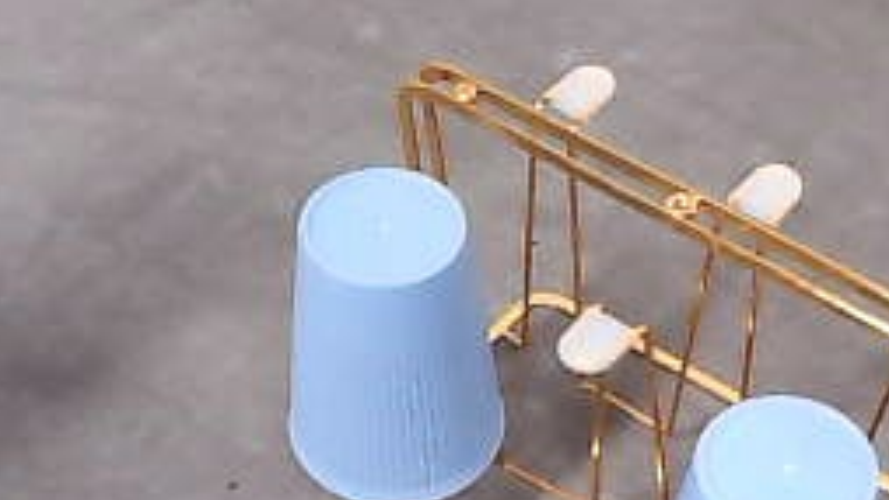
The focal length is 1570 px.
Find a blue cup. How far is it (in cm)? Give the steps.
Pixel: (397, 403)
Opposite edges: (295, 337), (484, 337)
Size in the image = 484 − 295 = 189 px
Actual size ≈ 6.4 cm
Depth = focal length × actual size / size in the image = 1570 × 6.4 / 189 = 53.2 cm
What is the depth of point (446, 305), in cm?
52.2
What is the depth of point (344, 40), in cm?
79.9
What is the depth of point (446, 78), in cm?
54.6
